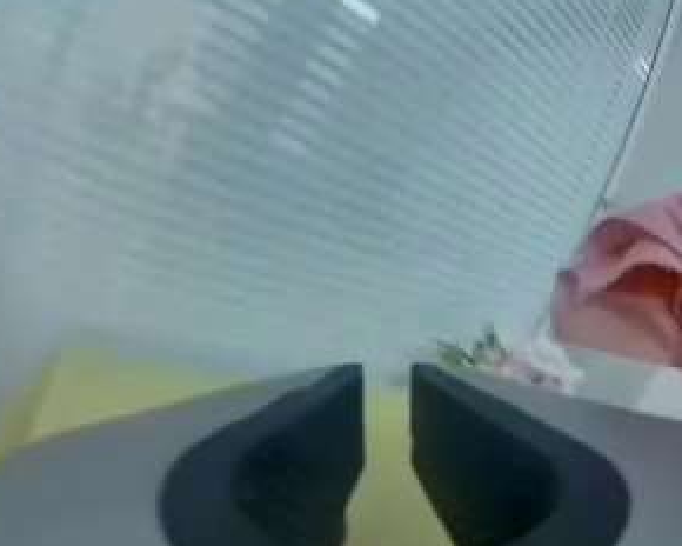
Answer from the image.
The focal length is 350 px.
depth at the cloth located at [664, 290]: 122 millimetres
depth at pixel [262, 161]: 368 millimetres
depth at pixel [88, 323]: 389 millimetres
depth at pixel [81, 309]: 381 millimetres
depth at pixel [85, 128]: 298 millimetres
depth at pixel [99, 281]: 374 millimetres
